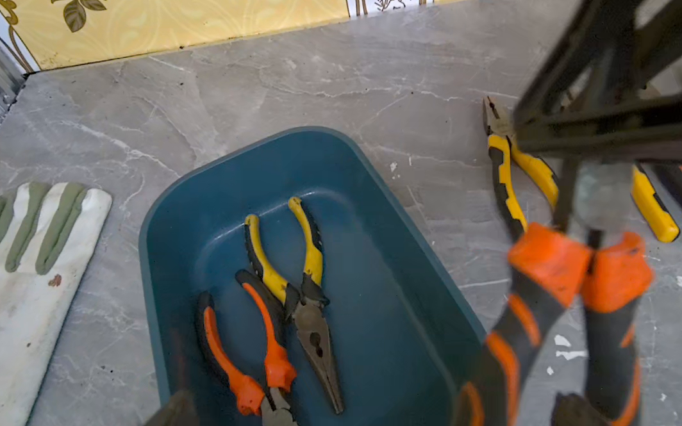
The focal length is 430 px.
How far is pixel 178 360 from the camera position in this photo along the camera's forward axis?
10.43 inches

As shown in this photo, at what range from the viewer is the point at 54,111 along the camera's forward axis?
518mm

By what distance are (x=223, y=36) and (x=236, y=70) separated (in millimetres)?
106

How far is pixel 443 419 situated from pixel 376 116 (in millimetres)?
268

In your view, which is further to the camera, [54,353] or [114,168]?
[114,168]

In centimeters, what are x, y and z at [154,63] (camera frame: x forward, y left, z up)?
(55.1, 23.6, 18.1)

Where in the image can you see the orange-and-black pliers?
(547, 309)

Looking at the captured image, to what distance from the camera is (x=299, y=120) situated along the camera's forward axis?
1.474 feet

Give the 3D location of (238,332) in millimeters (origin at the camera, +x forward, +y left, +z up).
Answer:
(321, 72, -78)

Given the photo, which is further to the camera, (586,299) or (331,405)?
(331,405)

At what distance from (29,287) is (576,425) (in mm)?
406

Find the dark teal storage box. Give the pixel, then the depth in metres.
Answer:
(387,280), 0.326 metres

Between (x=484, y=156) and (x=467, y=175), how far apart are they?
2.7 cm

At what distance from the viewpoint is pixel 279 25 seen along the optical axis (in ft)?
1.919

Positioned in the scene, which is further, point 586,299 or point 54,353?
point 54,353

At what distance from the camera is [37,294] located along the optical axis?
361mm

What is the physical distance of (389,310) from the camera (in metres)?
0.312

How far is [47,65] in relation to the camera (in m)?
0.598

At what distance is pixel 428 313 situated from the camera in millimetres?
298
